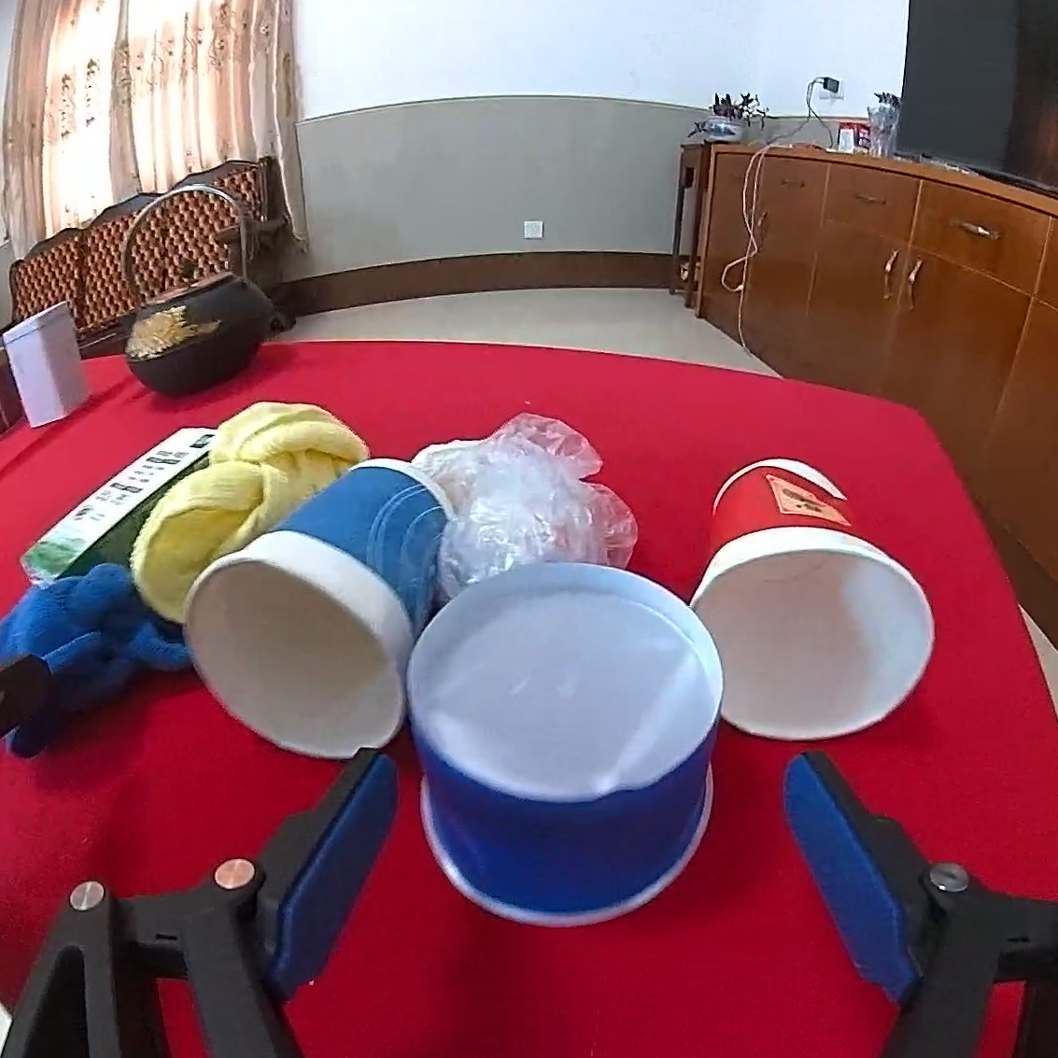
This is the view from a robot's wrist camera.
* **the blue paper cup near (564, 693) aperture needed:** 2.4in
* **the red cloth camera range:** 4.1in
